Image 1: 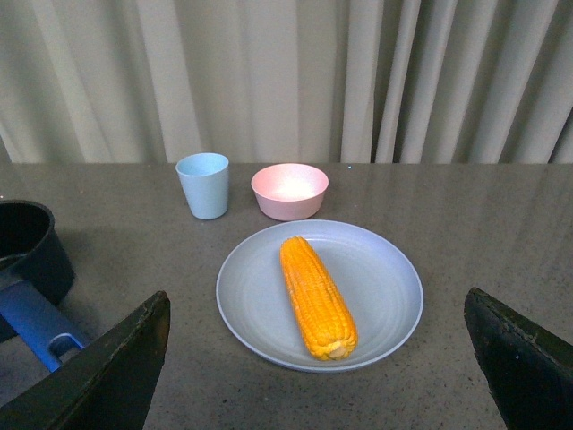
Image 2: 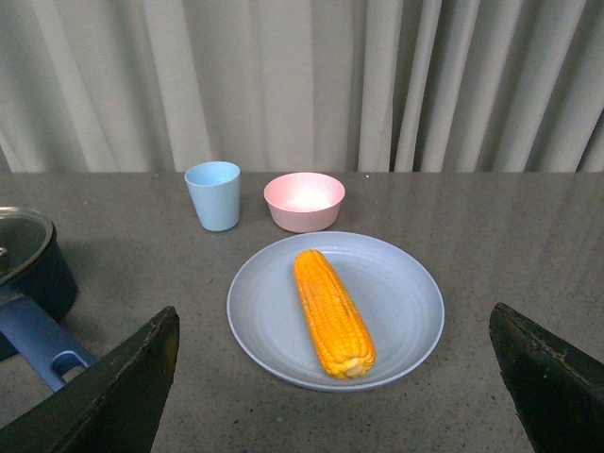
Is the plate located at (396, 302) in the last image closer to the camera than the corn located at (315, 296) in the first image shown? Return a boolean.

false

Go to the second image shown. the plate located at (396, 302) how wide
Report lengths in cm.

22.1

